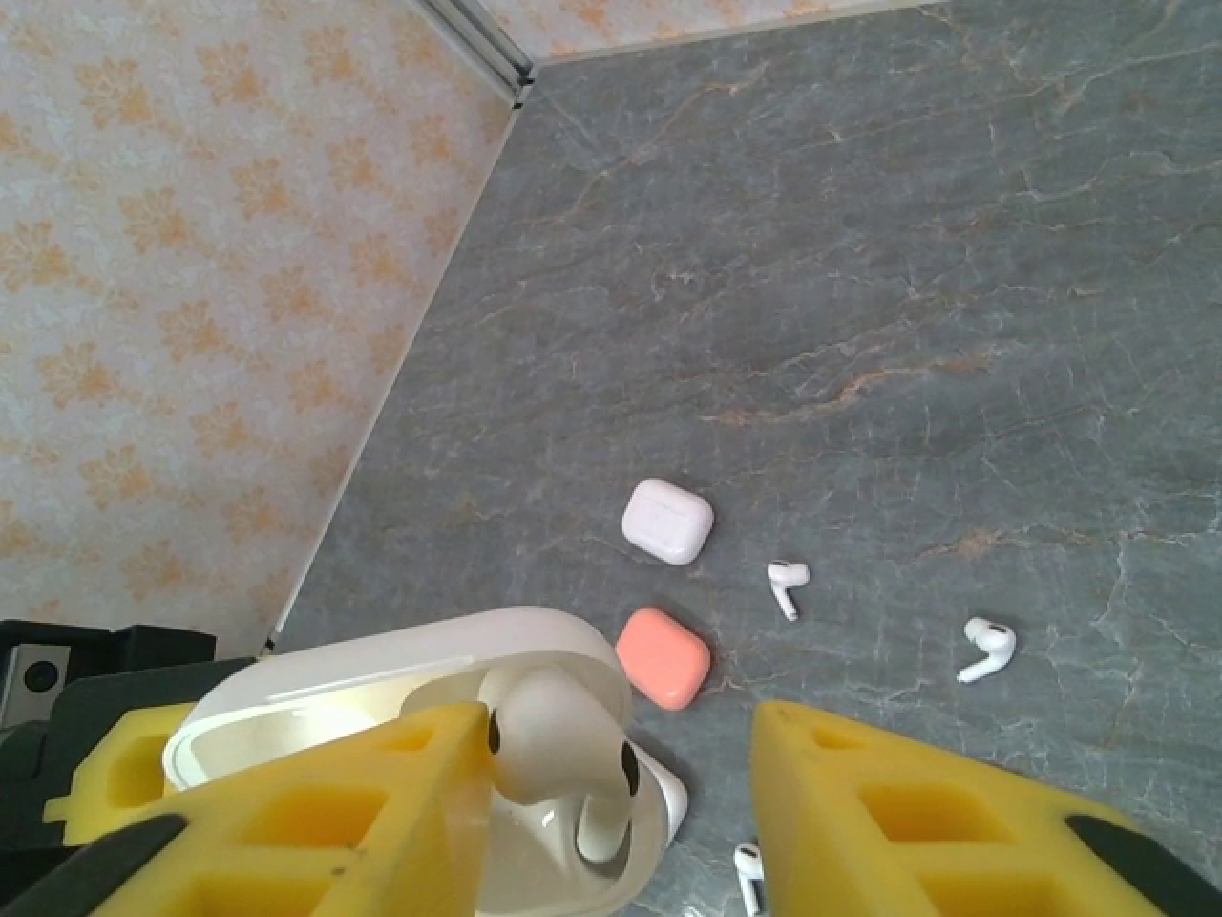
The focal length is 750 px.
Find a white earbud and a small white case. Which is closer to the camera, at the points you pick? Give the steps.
White earbud: pixel (995, 639), depth ≈ 33.9 cm
Small white case: pixel (669, 520), depth ≈ 45.7 cm
Depths: 33.9 < 45.7
Answer: white earbud
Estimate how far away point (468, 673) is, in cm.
9.1
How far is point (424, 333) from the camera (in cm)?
72.3
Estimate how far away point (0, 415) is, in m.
0.580
